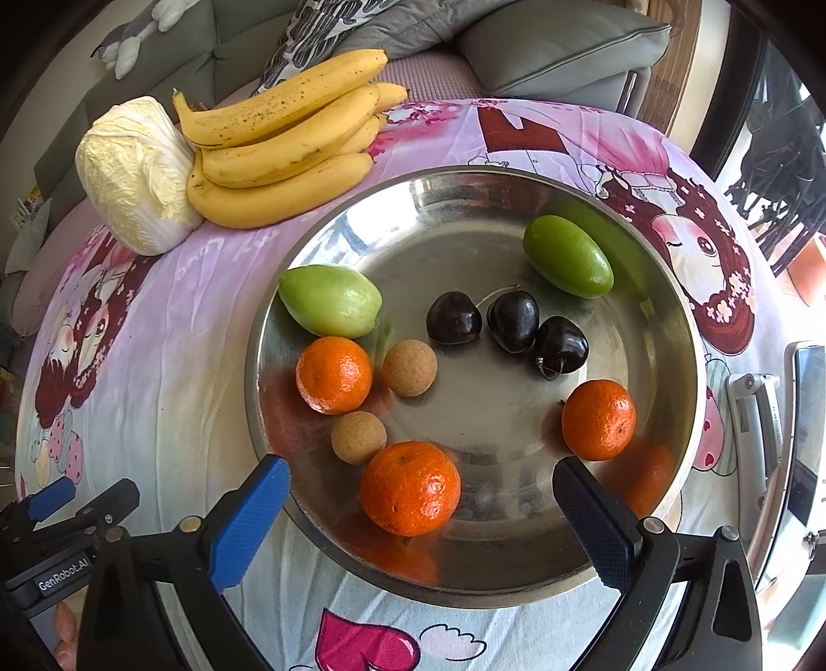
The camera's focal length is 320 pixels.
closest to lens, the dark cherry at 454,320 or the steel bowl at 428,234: the dark cherry
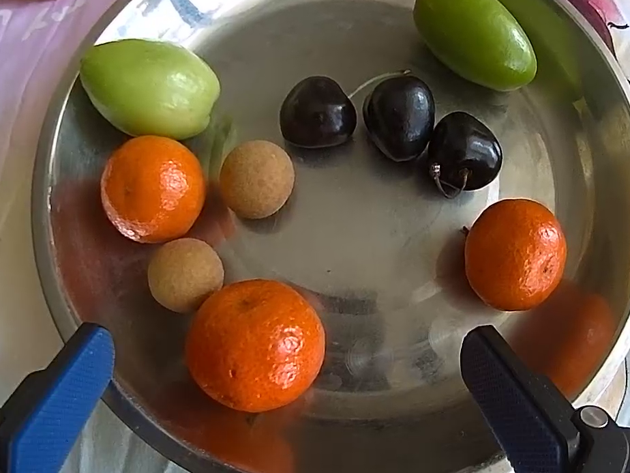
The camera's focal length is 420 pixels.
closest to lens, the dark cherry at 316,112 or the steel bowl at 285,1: the dark cherry
